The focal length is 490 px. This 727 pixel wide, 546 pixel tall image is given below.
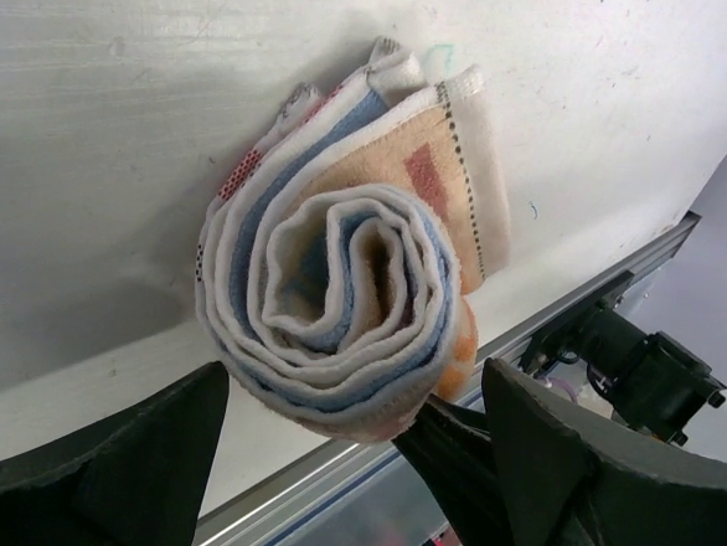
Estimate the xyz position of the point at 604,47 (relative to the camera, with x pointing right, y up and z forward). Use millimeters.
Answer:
(116, 109, 229)

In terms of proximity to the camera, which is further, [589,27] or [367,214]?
[589,27]

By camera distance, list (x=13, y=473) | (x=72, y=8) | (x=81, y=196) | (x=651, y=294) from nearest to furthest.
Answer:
1. (x=13, y=473)
2. (x=72, y=8)
3. (x=81, y=196)
4. (x=651, y=294)

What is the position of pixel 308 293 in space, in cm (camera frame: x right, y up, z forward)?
(-1.5, -0.6, 13.2)

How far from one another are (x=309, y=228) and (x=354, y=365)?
1.45 inches

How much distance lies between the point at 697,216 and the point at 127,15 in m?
0.766

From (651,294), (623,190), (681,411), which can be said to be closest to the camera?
(623,190)

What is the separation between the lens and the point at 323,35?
131mm

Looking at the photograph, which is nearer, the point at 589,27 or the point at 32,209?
the point at 32,209

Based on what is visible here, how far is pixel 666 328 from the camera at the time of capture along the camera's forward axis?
74.7 centimetres

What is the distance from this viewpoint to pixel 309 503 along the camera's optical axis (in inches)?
13.03

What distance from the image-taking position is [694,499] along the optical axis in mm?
50

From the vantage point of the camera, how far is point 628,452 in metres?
0.076

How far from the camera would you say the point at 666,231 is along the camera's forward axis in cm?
60.8

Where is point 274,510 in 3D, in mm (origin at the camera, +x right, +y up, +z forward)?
(-55, -148, 299)

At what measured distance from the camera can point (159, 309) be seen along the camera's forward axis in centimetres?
15.2

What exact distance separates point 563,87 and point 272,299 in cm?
18.3

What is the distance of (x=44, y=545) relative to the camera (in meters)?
0.066

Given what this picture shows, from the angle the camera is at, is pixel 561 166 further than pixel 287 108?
Yes

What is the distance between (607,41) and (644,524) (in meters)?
0.236

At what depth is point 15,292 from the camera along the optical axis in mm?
120

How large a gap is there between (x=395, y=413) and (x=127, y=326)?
0.279ft
